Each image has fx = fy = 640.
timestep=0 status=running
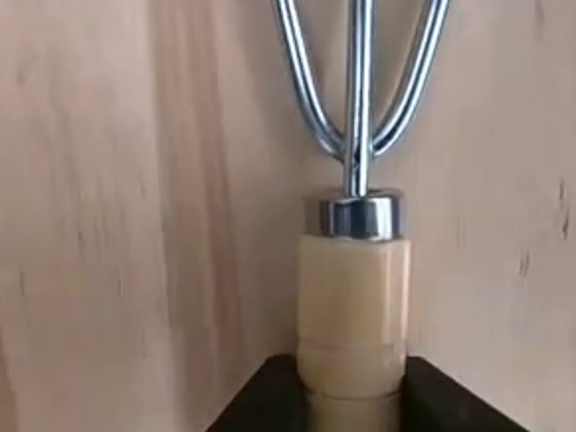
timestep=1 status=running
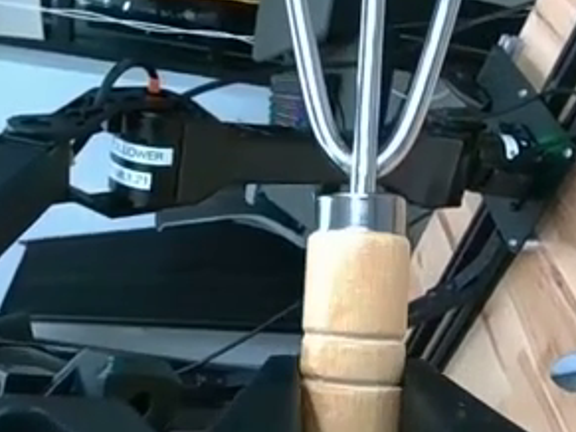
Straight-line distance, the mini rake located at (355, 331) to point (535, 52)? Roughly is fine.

671 mm

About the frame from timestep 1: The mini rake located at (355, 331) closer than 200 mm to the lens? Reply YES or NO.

YES

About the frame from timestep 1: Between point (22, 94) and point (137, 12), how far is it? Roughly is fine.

777 mm

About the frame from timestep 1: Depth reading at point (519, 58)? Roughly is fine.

720 mm

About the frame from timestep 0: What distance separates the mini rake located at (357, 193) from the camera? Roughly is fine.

94 mm

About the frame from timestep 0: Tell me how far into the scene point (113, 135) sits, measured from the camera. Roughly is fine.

95 mm

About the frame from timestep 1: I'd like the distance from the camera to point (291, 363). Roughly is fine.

100 mm

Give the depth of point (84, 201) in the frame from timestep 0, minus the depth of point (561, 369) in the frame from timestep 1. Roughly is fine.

-474 mm

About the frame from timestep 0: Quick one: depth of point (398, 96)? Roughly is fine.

93 mm

